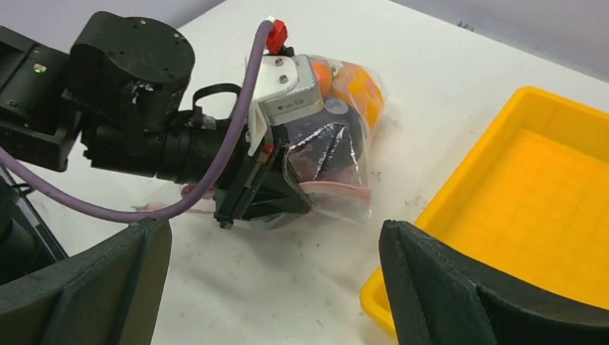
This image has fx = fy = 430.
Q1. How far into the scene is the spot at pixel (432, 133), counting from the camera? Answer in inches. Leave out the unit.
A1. 23.9

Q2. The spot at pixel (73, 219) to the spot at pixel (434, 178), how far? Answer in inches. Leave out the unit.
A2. 18.9

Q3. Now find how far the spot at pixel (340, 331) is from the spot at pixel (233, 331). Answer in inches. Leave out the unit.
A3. 4.4

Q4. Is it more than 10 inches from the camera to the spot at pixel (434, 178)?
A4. yes

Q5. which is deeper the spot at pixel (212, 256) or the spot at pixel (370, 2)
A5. spot at pixel (370, 2)

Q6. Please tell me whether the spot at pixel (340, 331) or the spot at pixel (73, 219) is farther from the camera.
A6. spot at pixel (73, 219)

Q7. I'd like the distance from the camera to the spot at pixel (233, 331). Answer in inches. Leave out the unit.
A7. 17.8

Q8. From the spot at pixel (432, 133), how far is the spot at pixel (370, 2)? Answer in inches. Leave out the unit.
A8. 14.0

